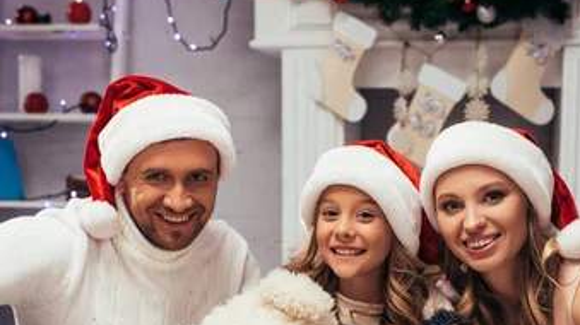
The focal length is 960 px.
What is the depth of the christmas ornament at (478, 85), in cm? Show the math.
Edges: (479, 40), (479, 121)
True size ~ 29.1 cm
Size in the image = 121 - 40 = 81 px
Distance from the camera = focal length * true size / size in the image = 960 * 29.1 / 81 = 344.9 cm
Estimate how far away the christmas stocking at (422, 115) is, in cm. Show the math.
Edges: (448, 72), (400, 152)
True size ~ 33.8 cm
Size in the image = sqrt((448 - 400)**2 + (152 - 72)**2) = 93 px
Distance from the camera = focal length * true size / size in the image = 960 * 33.8 / 93 = 348.9 cm
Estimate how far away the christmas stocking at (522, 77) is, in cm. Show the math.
Edges: (525, 28), (525, 120)
True size ~ 32.7 cm
Size in the image = 120 - 28 = 92 px
Distance from the camera = focal length * true size / size in the image = 960 * 32.7 / 92 = 341.2 cm
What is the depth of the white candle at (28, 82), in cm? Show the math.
Edges: (23, 54), (24, 111)
True size ~ 22.6 cm
Size in the image = sqrt((24 - 23)**2 + (111 - 54)**2) = 57 px
Distance from the camera = focal length * true size / size in the image = 960 * 22.6 / 57 = 380.6 cm
